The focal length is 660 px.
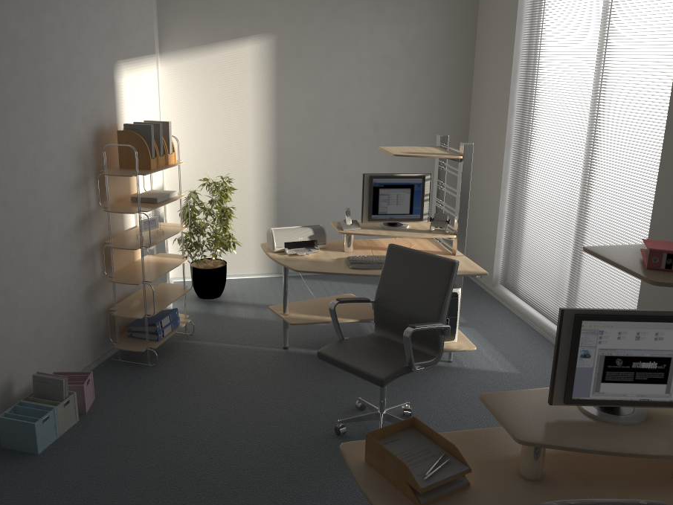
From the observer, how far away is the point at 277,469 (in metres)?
3.56

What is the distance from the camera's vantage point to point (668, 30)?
156 inches

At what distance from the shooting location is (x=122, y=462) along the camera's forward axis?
3.58m

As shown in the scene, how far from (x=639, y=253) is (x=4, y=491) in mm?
3162

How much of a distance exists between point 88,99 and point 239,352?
208 centimetres

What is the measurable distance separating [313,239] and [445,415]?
1.63 m

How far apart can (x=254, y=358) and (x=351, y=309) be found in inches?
32.2

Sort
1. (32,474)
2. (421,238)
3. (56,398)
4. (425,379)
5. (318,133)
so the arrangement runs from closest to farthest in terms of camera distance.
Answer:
(32,474)
(56,398)
(425,379)
(421,238)
(318,133)

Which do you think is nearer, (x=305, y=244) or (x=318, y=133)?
(x=305, y=244)

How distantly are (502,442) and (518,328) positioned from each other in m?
3.08

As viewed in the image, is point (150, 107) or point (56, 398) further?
point (150, 107)

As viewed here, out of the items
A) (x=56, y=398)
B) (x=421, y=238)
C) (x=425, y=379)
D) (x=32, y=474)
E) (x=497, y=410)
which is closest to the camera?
(x=497, y=410)

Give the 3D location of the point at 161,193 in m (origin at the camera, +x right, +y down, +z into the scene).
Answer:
(-1.27, -0.43, 4.75)

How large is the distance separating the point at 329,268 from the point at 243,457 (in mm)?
1449

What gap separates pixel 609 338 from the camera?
2.35 m

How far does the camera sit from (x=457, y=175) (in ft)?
16.1

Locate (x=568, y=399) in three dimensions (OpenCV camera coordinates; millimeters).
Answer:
(838, 529, 2414)

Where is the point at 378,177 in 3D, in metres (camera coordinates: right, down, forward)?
(0.31, -0.56, 4.89)

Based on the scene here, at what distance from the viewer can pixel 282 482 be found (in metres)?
3.46

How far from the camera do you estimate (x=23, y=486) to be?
3.36m

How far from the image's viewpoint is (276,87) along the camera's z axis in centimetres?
612

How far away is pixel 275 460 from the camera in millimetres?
3646

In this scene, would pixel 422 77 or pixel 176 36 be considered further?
pixel 422 77
